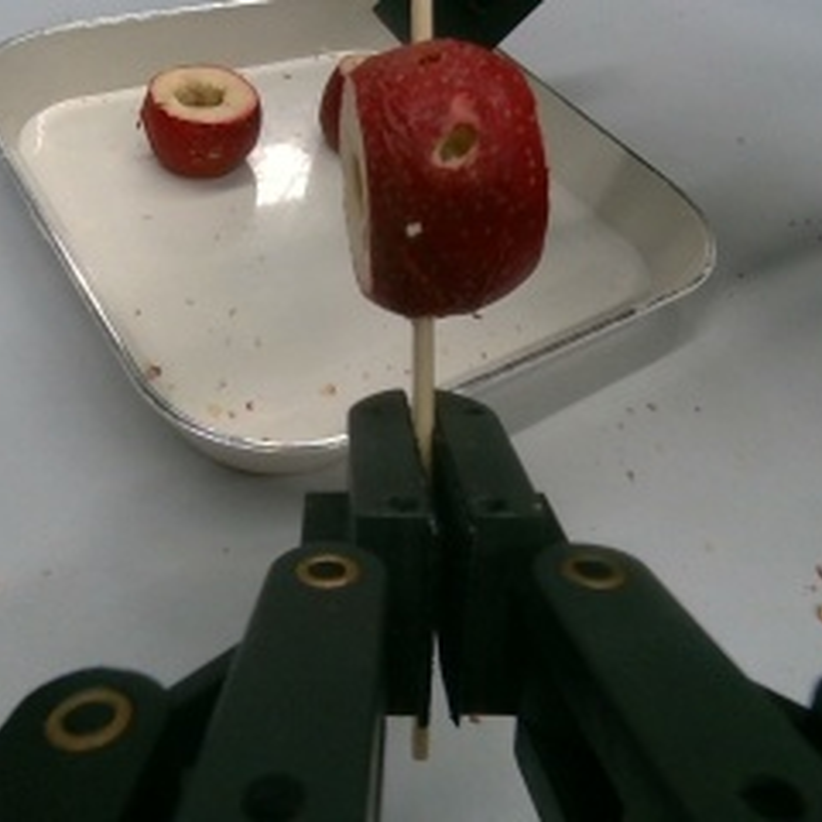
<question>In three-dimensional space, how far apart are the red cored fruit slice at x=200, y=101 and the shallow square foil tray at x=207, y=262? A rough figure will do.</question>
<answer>About 5 cm</answer>
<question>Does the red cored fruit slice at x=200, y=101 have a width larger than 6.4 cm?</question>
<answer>No</answer>
